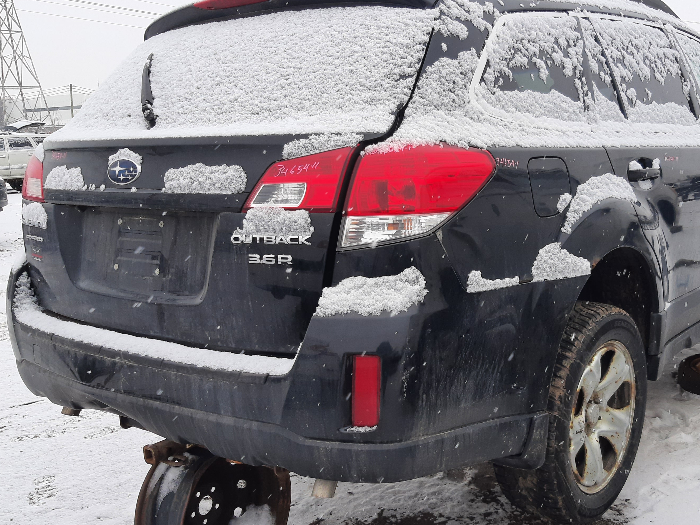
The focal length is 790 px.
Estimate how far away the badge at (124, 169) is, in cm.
198.9
